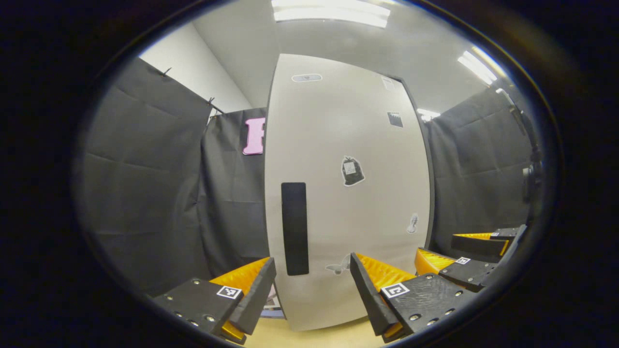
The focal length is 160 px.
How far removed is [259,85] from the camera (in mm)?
1893

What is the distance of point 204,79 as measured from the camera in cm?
125.0

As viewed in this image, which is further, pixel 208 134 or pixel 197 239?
pixel 208 134

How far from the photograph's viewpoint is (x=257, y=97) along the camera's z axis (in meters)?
2.245

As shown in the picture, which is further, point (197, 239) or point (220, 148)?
point (220, 148)

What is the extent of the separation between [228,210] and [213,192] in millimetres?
188

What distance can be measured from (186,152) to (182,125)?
0.229m

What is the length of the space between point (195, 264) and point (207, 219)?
1.289 ft

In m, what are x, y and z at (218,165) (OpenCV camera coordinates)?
(-0.652, -0.091, 0.987)

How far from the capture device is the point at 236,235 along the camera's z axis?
86.8 centimetres

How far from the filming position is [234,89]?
6.612ft

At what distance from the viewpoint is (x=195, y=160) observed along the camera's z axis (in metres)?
0.919

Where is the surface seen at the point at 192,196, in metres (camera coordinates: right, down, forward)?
(-0.803, 0.159, 0.839)

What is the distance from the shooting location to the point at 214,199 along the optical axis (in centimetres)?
91.5

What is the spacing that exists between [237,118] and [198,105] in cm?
39.1

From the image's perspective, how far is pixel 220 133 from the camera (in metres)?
1.068
